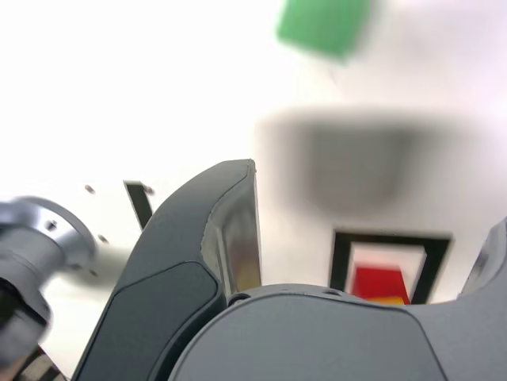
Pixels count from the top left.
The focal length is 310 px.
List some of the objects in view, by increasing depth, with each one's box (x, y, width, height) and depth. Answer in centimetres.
yellow block: [367, 296, 38, 9]; 25.5 cm
red block: [352, 265, 58, 40]; 27.2 cm

